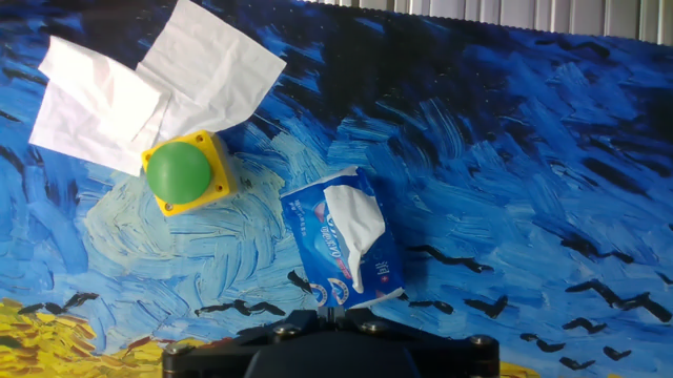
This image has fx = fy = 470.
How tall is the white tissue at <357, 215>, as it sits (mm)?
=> 82 millimeters
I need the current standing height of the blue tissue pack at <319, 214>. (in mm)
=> 69 millimeters
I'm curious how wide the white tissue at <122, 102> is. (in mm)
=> 63 millimeters
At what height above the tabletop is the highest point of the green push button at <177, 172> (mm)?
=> 89 millimeters
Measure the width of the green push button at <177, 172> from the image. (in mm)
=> 59 millimeters
